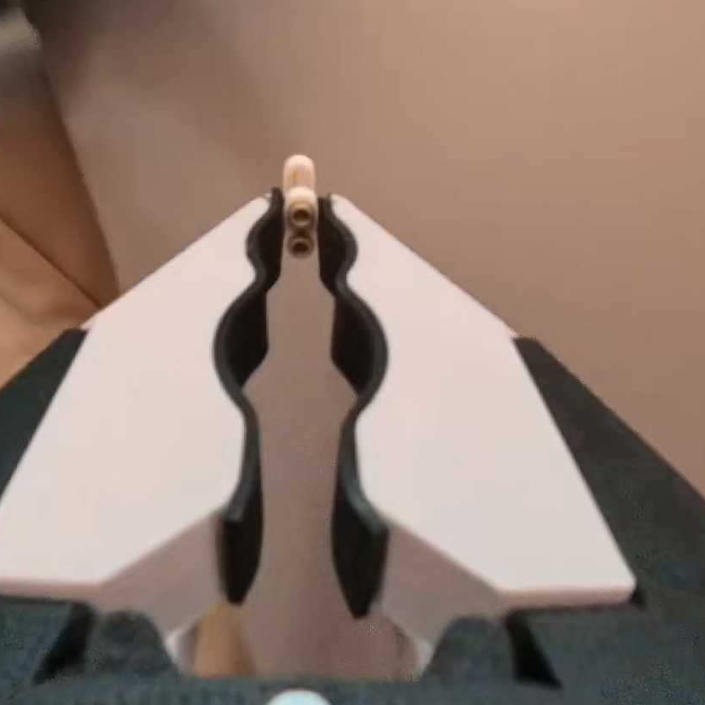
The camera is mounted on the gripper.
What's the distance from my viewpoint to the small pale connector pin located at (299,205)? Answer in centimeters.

About 14.1 cm from the camera.

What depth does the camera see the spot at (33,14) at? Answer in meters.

0.236 m from the camera.

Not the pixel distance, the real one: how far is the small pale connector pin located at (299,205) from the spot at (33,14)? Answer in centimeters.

Close to 17.4 cm.

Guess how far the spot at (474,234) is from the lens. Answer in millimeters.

Looks like 218 mm.

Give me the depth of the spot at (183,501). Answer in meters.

Roughly 0.073 m.

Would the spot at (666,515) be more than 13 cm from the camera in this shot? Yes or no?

No

